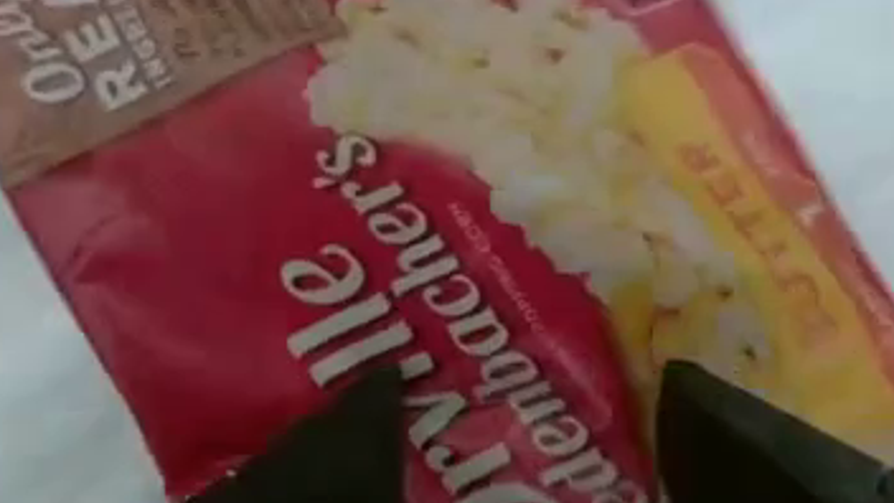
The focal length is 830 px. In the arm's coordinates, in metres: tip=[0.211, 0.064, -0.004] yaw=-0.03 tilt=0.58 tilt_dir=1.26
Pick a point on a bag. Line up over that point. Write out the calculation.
Bag: at (511, 491)
Where the gripper would land: (532, 414)
Offset right in the image ≈ -0.004 m
Offset up in the image ≈ -0.009 m
Image right, in the arm's axes = (cos(yaw), sin(yaw)) = (cos(-0.03), sin(-0.03)) = (1.000, -0.030)
Image up, in the arm's axes = (-sin(yaw), cos(yaw)) = (0.030, 1.000)
Move = offset right × image right + offset up × image up = -0.004 × (1.000, -0.030) + (-0.009) × (0.030, 1.000) = (-0.004, -0.009) m
Target = tip + move = (0.211, 0.064) + (-0.004, -0.009) = (0.207, 0.055) m
Distance to move = √((-0.004)² + (-0.009)²) = 0.010 m
Already lined up (within 0.02 m)? 0.010 < 0.02, so yes
